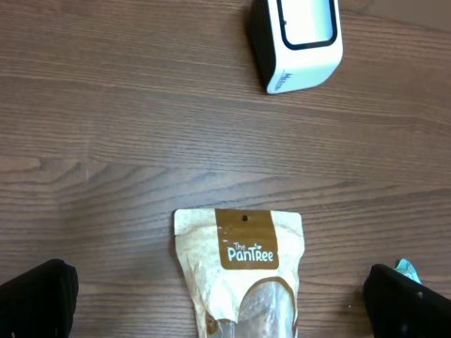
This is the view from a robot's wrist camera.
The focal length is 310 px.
1. what sideways move puts the gripper in line with the brown PanTree snack pouch at [239, 245] (cm)? Answer in a sentence.
It comes to 2.1 cm to the right.
2. How far is the brown PanTree snack pouch at [239, 245] in front of your fingers, counting only the gripper's forward direction (cm)? Tell me briefly.
Close to 17.8 cm.
